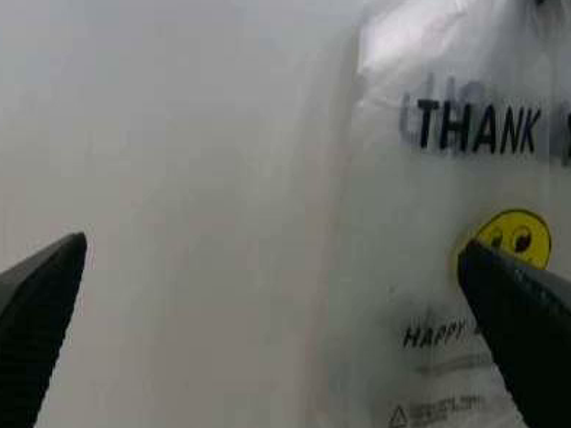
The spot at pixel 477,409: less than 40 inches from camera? Yes.
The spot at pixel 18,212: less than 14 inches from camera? No.
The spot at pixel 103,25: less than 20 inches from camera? Yes.
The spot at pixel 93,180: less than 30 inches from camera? Yes.
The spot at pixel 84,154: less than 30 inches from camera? Yes.
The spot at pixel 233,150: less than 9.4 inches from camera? No.
